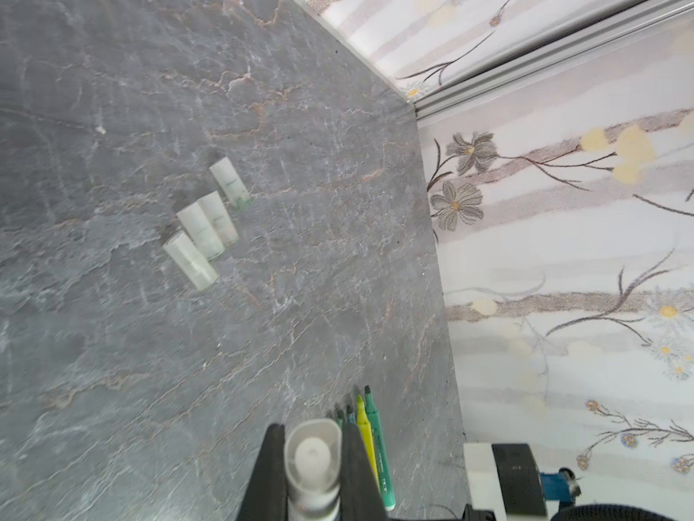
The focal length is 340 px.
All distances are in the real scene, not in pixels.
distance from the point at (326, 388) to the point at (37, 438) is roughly 0.222 meters
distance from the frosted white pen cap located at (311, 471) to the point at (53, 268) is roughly 0.158 meters
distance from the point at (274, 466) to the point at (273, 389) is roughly 0.202 meters
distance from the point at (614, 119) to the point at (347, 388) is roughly 0.622 meters
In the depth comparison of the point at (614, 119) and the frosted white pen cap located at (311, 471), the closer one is the frosted white pen cap located at (311, 471).
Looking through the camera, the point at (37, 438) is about 0.140 meters away.
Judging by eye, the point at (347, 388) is 0.355 meters from the camera.
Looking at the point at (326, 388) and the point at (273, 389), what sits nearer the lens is the point at (273, 389).
